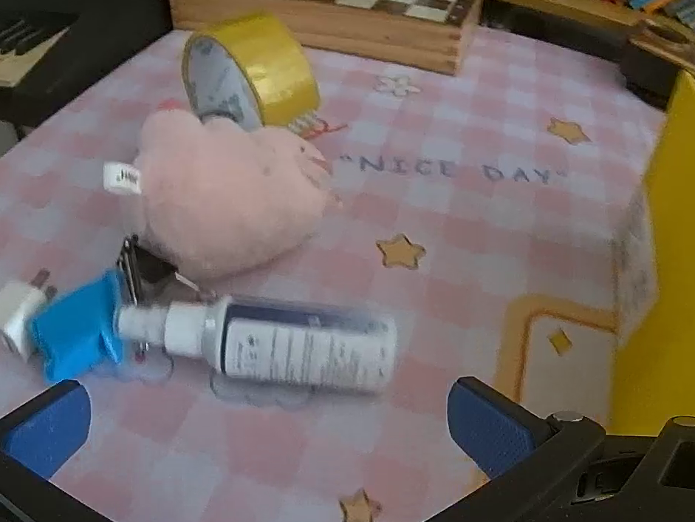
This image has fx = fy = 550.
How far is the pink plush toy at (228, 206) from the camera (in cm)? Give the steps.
True size: about 7.1 cm
Opposite edges: (215, 278), (243, 129)
Size in pixels = sqrt((243 - 215)^2 + (278 - 129)^2) = 152 px
Depth = focal length * true size / size in pixels = 550 * 7.1 / 152 = 25.7 cm
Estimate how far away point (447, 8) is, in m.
0.43
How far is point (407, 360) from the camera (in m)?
0.24
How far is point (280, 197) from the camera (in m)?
0.26
